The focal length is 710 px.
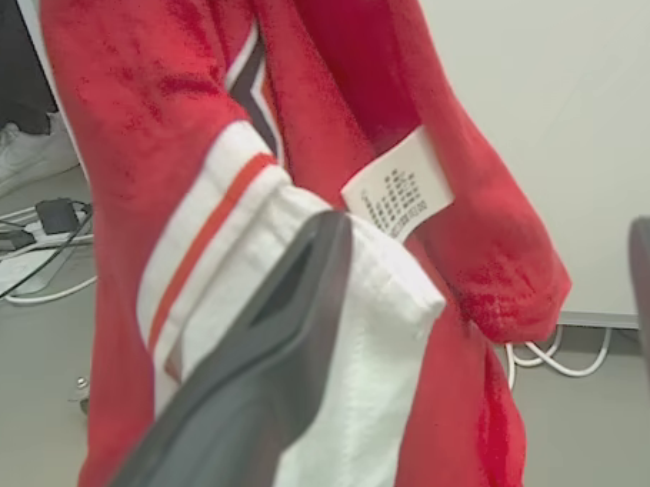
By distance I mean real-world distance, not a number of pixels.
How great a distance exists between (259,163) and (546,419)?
72.6 centimetres

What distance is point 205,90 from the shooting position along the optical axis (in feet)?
0.483

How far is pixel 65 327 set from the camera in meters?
1.210

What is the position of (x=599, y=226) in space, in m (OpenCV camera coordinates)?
(0.299, -0.017, 0.736)

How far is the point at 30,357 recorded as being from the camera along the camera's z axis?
116.0 cm

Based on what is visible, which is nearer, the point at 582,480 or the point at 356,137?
the point at 356,137

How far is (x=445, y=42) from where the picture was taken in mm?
700

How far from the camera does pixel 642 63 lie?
2.041ft

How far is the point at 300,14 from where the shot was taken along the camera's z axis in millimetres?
158

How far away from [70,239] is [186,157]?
135.5cm

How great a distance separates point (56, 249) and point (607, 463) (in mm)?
1076

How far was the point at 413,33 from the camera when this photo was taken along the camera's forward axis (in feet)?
0.494

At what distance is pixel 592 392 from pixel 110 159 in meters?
0.766

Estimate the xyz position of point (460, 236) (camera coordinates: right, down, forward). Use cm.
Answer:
(3.4, -0.2, 17.7)

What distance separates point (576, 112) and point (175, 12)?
1.996ft

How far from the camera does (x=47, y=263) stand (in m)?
1.406

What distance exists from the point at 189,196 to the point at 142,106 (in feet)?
0.065

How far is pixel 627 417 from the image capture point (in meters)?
0.752

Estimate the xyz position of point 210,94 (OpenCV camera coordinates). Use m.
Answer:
(-0.022, -0.030, 0.147)
